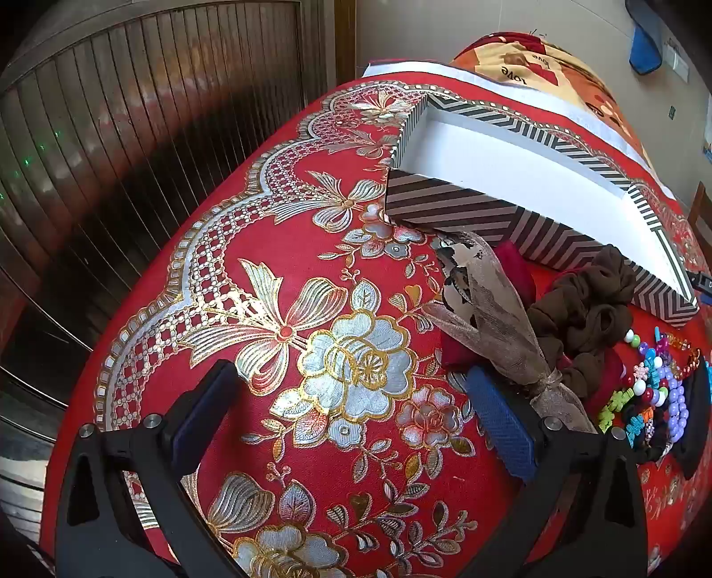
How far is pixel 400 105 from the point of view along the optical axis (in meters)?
0.304

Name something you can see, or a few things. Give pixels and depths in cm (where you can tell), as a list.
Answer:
- beige mesh bow (494, 320)
- red cloth (312, 249): 15.9 cm
- brown scrunchie (588, 307): 9.1 cm
- striped box (450, 209): 14.9 cm

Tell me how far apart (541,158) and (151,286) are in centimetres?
42.2

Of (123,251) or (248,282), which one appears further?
(123,251)

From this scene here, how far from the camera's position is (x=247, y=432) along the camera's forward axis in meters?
0.100

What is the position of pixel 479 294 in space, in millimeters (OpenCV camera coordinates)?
(45, 1, 91)

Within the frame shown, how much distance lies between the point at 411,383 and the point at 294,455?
5.9 centimetres

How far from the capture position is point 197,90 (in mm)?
243

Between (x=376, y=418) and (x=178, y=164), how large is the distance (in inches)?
13.99

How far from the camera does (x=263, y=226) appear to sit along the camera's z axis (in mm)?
171

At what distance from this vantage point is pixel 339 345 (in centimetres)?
12.4

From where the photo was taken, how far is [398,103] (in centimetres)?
30.5

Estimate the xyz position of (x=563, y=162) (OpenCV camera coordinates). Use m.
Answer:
(0.279, -0.169, 0.253)

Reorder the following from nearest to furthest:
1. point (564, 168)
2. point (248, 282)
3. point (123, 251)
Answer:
point (248, 282)
point (123, 251)
point (564, 168)

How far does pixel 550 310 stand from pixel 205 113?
0.422 m

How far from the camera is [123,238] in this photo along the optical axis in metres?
0.221

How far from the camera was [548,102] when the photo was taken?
28.2 centimetres

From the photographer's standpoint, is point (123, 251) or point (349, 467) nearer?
point (349, 467)
